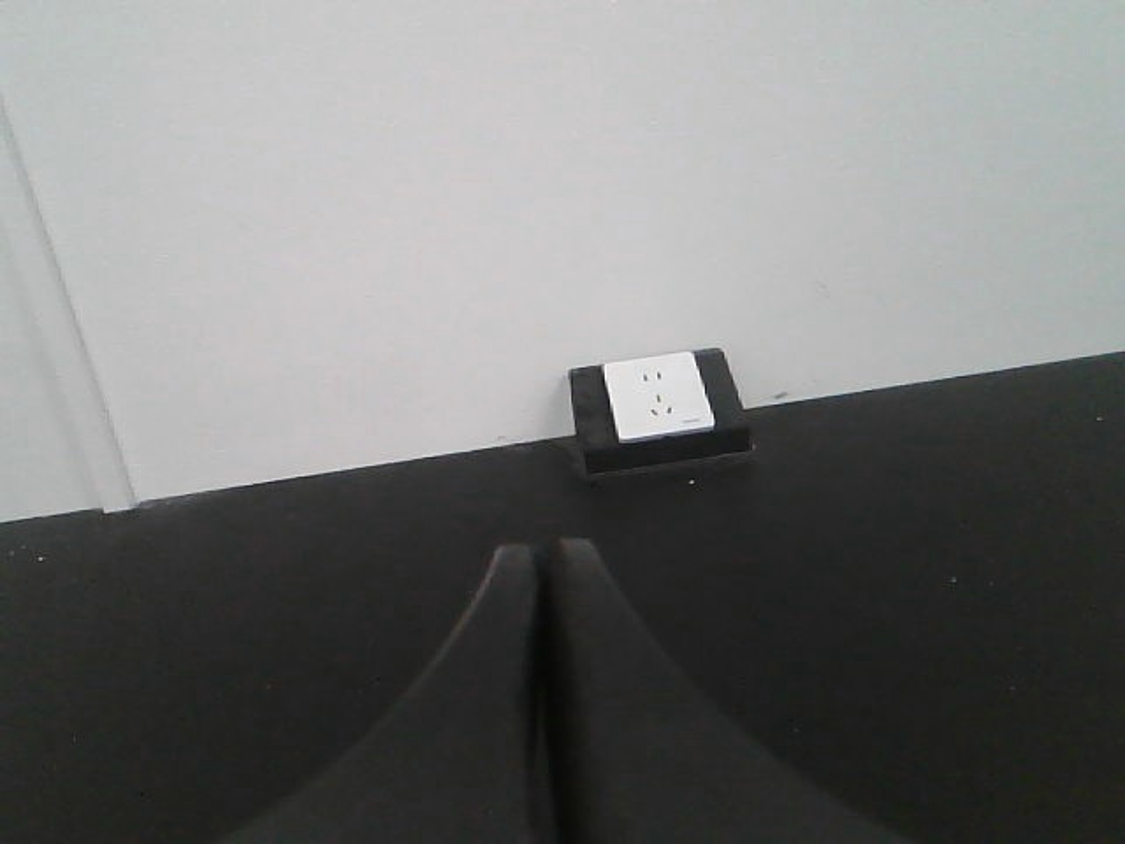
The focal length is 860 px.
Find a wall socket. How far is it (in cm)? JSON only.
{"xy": [658, 394], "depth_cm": 76.6}
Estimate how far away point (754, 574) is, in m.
0.57
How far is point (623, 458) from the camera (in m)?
0.74
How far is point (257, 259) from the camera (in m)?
0.74
